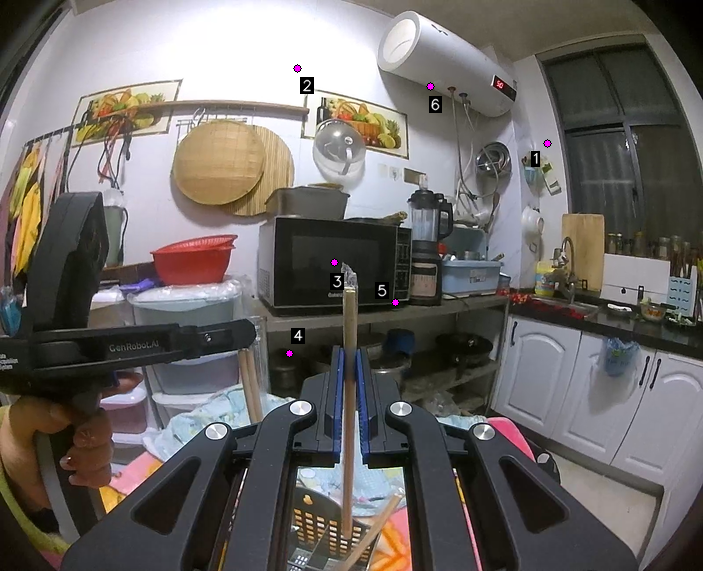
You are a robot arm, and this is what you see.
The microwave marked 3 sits 78.4 centimeters from the camera.
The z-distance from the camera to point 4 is 106.9 centimeters.
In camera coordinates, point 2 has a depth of 96.3 centimeters.
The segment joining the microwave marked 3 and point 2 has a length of 102.0 centimeters.
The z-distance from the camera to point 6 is 116.2 centimeters.
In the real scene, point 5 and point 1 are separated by 165.8 centimeters, point to point.
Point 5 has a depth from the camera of 92.3 centimeters.
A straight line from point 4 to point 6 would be 158.2 centimeters long.
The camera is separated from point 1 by 129.4 centimeters.
